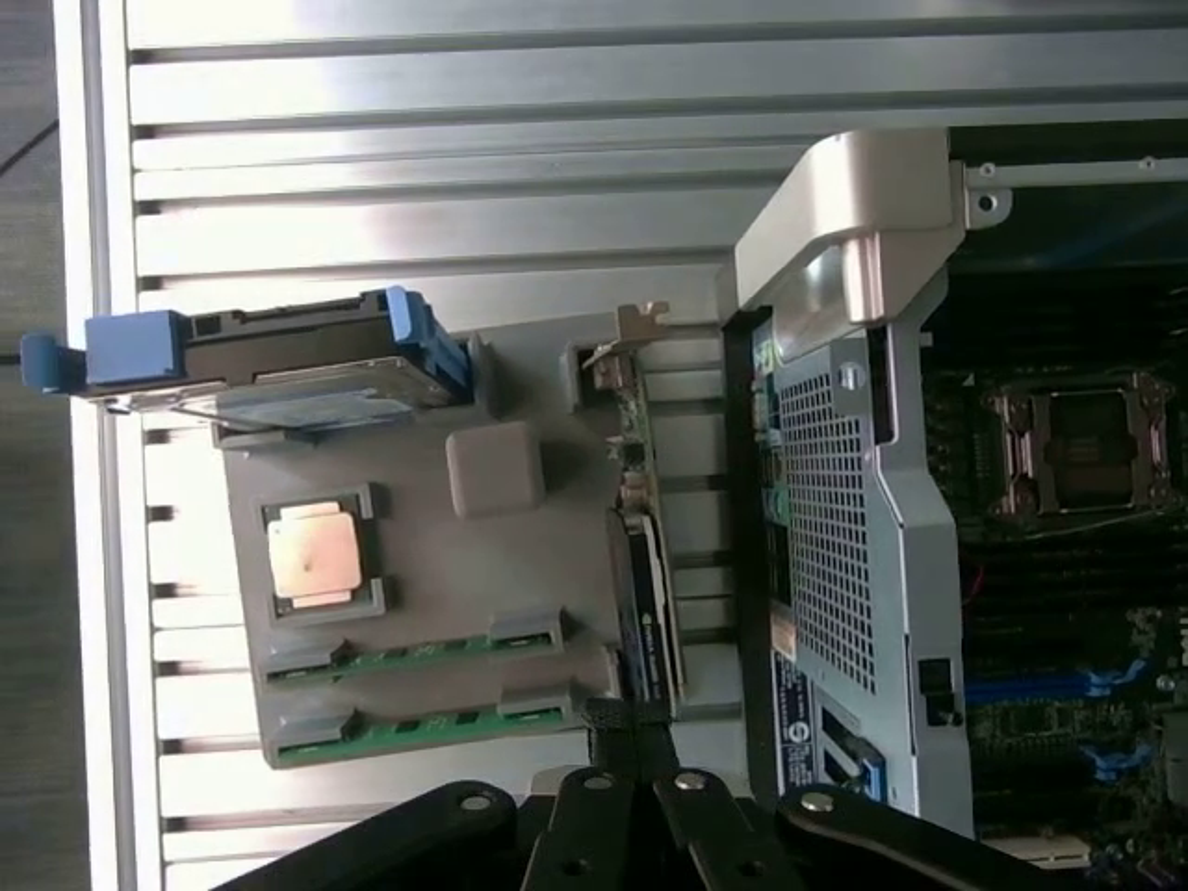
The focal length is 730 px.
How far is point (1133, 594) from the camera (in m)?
0.367
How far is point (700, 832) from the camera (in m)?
0.091
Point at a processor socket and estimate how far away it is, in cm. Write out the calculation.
Location: (1083, 437)
Edge pixels: (1001, 453), (1166, 444)
Size in the image = √((1166 - 1001)² + (453 - 444)²) = 165 px
Real size ≈ 8.6 cm
Depth = focal length × real size / size in the image = 730 × 8.6 / 165 = 38.0 cm
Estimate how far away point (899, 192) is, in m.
0.216
